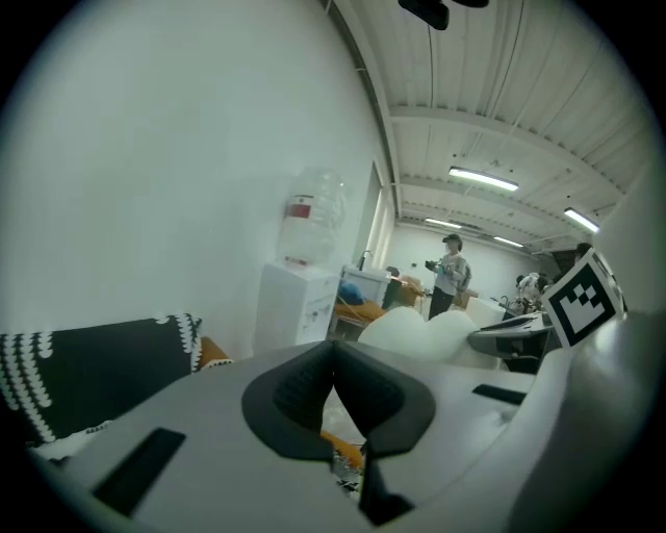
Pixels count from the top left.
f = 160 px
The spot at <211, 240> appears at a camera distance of 1.6 feet.
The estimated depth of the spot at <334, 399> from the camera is 3.0 feet.
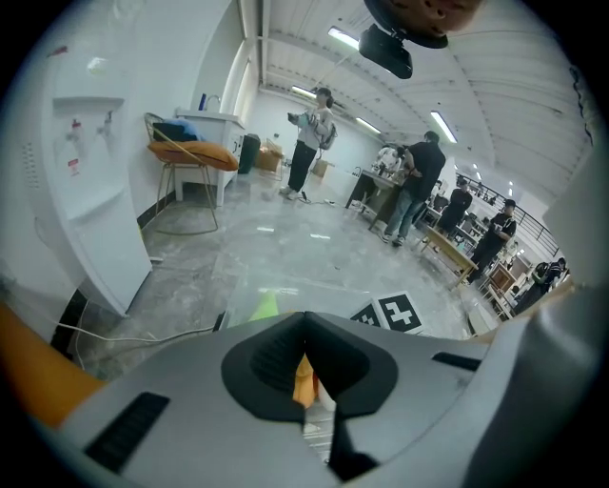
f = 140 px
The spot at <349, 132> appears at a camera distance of 16.5 feet.
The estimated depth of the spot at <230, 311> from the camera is 1.1 feet.
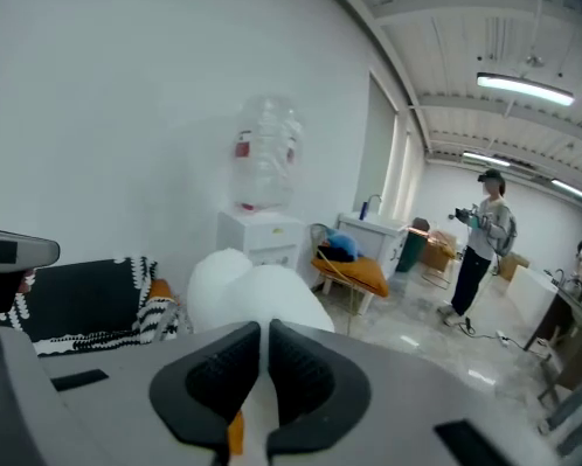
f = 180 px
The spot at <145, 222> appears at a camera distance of 1.9 feet.
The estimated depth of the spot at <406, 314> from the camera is 5.4 feet.
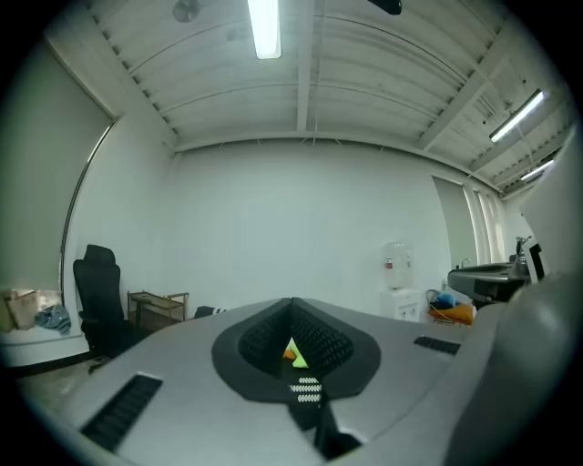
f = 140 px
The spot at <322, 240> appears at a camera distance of 4.6 feet.
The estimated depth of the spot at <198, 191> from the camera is 5.0 feet.
